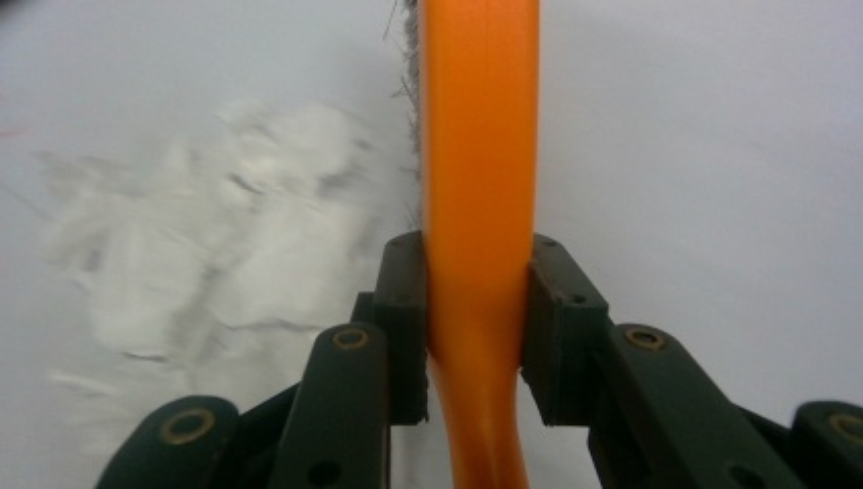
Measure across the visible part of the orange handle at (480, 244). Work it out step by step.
Physical size ≈ 2.1 cm
Endpoints: (426, 244), (530, 244)
Apparent size = 530 − 426 = 104 px
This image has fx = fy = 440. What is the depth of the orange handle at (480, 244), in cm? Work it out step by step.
Depth = focal length × physical size ÷ apparent size = 440 × 2.1 ÷ 104 = 8.9 cm
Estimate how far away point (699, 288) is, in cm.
15.6
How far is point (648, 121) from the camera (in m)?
0.179
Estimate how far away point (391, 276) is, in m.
0.087
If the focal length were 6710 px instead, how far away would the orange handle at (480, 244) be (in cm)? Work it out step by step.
Depth = focal length × physical size ÷ apparent size = 6710 × 2.1 ÷ 104 = 135.5 cm
